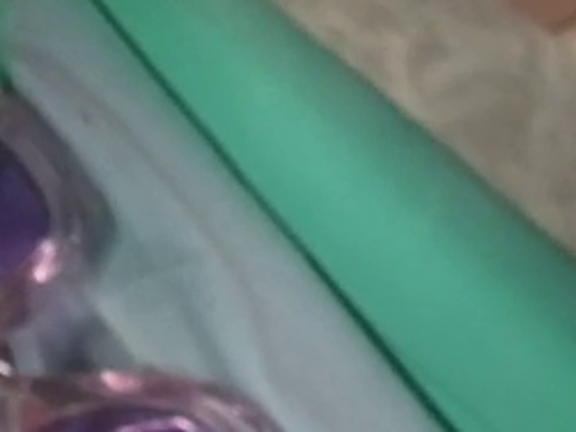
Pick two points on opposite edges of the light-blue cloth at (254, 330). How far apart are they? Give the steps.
Physical size ≈ 2.2 cm
Edge pixels: (197, 378), (317, 279)
Size in the image = √((317 − 197)² + (378 − 279)²) = 156 px
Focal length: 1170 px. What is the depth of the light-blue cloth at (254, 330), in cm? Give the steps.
Depth = focal length × physical size / size in the image = 1170 × 2.2 / 156 = 16.5 cm
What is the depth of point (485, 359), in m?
0.155
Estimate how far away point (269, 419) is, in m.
0.159
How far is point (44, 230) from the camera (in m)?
0.174
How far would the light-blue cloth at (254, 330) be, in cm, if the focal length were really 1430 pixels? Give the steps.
Depth = focal length × physical size / size in the image = 1430 × 2.2 / 156 = 20.2 cm
